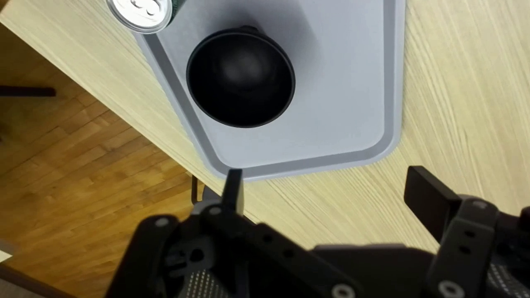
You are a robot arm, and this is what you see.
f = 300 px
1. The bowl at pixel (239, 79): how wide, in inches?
Maybe 5 in.
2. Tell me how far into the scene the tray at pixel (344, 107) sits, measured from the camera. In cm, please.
Depth: 43 cm.
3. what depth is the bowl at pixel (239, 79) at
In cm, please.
Its depth is about 38 cm.
